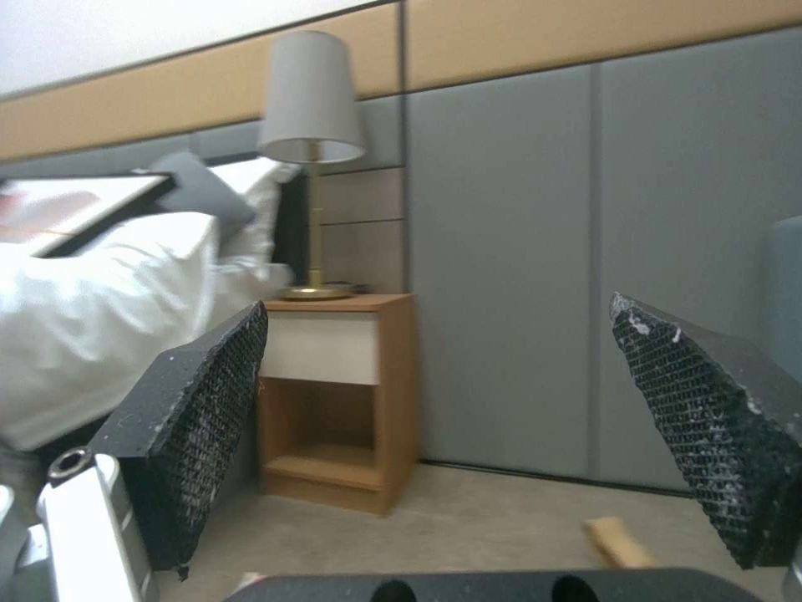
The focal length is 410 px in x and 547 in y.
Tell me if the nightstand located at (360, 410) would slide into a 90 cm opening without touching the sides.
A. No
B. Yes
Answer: B
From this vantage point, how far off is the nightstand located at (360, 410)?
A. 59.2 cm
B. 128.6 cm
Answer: B
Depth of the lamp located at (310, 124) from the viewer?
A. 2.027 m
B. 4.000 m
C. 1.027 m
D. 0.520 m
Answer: C
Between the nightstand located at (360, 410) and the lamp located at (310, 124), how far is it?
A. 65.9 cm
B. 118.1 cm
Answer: A
